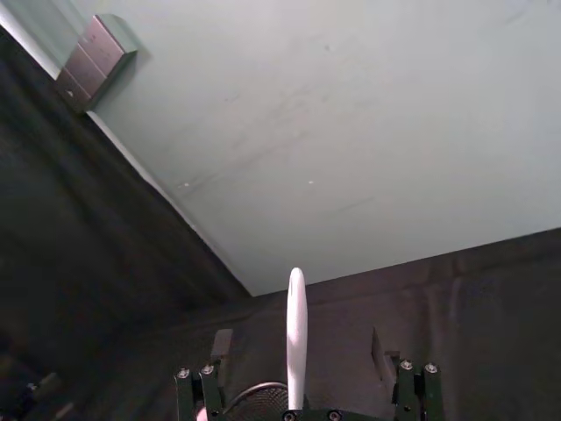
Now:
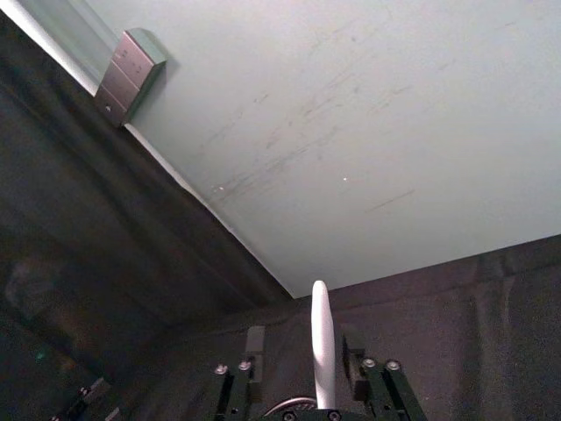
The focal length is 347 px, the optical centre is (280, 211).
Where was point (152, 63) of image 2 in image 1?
[123, 51]
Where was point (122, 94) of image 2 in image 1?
[87, 80]
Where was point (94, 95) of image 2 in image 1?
[55, 78]
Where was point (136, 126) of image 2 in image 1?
[99, 115]
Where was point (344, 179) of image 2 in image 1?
[310, 182]
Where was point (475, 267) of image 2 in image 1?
[428, 268]
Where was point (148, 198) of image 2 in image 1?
[109, 190]
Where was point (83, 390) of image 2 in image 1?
[32, 386]
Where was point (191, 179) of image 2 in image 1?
[155, 173]
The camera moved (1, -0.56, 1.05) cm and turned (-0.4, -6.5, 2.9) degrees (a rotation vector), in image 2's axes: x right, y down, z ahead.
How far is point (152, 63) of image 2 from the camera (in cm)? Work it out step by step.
Same point in image 1: (123, 51)
Lens distortion: small
Without the rotation = (123, 51) rotated by (0.4, 6.5, -2.9) degrees = (160, 62)
Parallax in x = 160 − 152 = 8 px, too small to triangulate
Estimated depth ≈ 71.3 cm
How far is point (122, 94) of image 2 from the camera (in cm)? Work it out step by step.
Same point in image 1: (87, 80)
Lens distortion: small
Without the rotation = (87, 80) rotated by (0.4, 6.5, -2.9) degrees = (129, 93)
Parallax in x = 129 − 122 = 7 px, too small to triangulate
Estimated depth ≈ 80.1 cm
